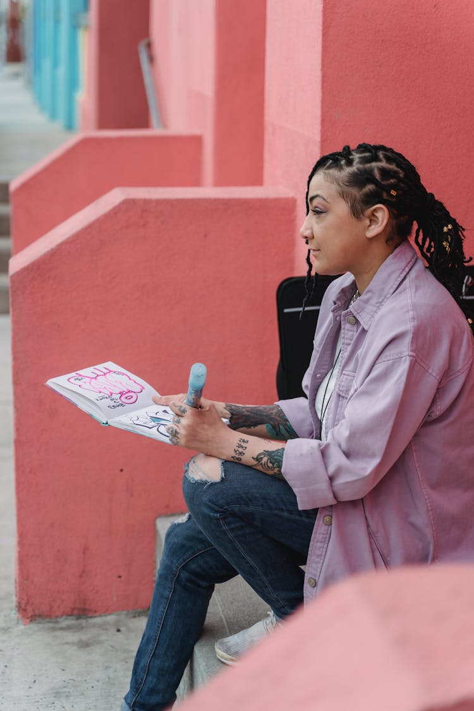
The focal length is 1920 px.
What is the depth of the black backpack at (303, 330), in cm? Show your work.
Opposite edges: (315, 276), (283, 400)
Physical size ~ 37.2 cm
Size in pixels = sqrt((315 - 283)**2 + (400 - 276)**2) = 128 px
Depth = focal length * physical size / size in pixels = 1920 * 37.2 / 128 = 558.0 cm
